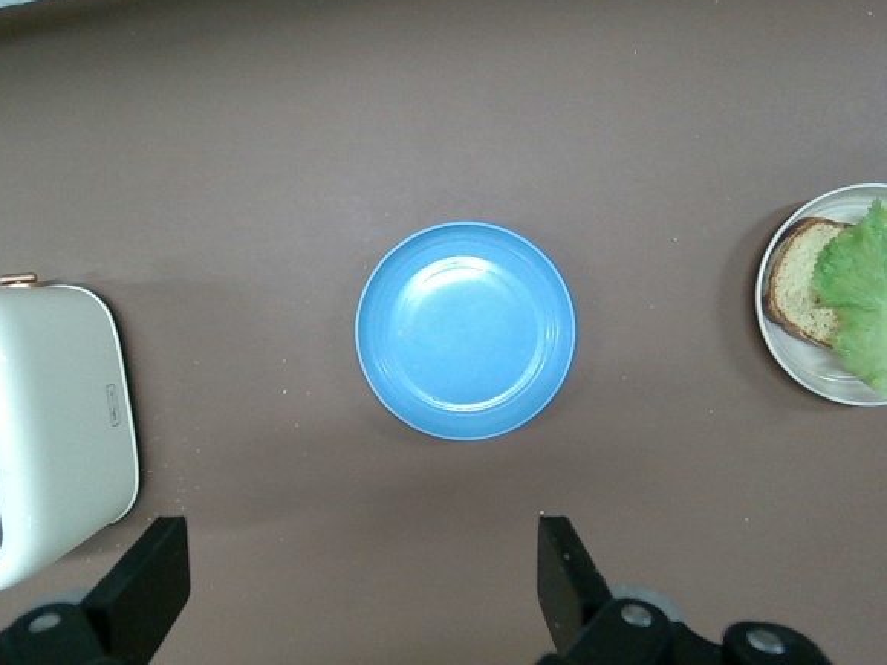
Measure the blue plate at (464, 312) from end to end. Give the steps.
True size ≈ 19.9 cm
Opposite edges: (355, 330), (574, 330)
Size in pixels = 574 − 355 = 219 px
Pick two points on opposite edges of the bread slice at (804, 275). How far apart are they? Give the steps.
True size ≈ 10.7 cm
Opposite edges: (797, 337), (811, 218)
Size in pixels = √((811 − 797)² + (337 − 218)²) = 120 px
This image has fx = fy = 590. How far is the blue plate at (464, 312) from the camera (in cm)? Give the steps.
Depth = focal length × true size / size in pixels = 590 × 19.9 / 219 = 53.6 cm
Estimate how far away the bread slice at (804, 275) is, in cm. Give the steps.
Depth = focal length × true size / size in pixels = 590 × 10.7 / 120 = 52.6 cm
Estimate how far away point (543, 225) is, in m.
0.56
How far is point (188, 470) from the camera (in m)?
0.57
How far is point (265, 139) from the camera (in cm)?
56.5
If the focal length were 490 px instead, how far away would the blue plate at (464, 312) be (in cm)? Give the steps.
Depth = focal length × true size / size in pixels = 490 × 19.9 / 219 = 44.5 cm
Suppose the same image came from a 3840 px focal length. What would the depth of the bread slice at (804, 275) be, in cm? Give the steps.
Depth = focal length × true size / size in pixels = 3840 × 10.7 / 120 = 342.4 cm
